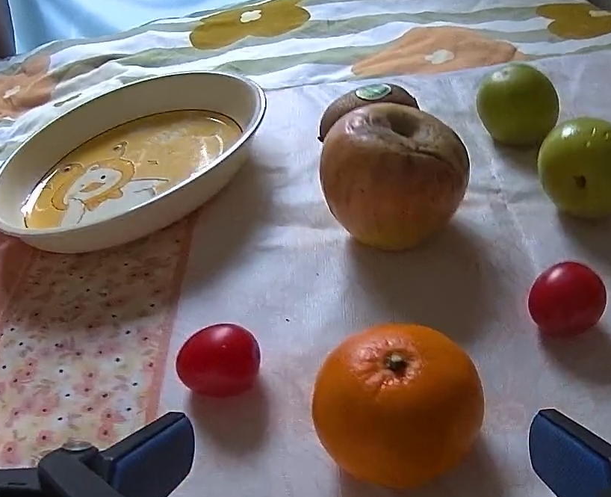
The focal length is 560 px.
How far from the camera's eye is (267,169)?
13.55 inches

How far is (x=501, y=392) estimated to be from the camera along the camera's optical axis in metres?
0.200

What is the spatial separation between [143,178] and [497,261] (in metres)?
0.228

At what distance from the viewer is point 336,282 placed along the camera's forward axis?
0.261 m

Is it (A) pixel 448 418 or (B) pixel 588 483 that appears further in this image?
(A) pixel 448 418

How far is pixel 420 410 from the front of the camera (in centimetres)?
15.9

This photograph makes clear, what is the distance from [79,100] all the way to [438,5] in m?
0.749

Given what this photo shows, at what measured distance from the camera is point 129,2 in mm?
1503

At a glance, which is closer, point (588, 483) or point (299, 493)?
point (588, 483)

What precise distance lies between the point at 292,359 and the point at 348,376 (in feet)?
0.211

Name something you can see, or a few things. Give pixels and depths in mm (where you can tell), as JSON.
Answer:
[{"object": "green sticker", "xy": [374, 91]}, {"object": "wrinkled yellow-brown apple", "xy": [394, 176], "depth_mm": 236}]

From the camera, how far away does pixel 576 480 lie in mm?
102

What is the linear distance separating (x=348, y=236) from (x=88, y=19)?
157.9 cm

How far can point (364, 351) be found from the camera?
0.174m

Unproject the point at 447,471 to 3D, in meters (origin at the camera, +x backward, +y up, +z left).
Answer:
(-0.166, -0.072, -0.045)

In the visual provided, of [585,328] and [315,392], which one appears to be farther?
[585,328]

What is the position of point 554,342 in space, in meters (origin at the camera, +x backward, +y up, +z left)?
(-0.212, -0.038, -0.103)

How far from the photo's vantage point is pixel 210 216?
317mm
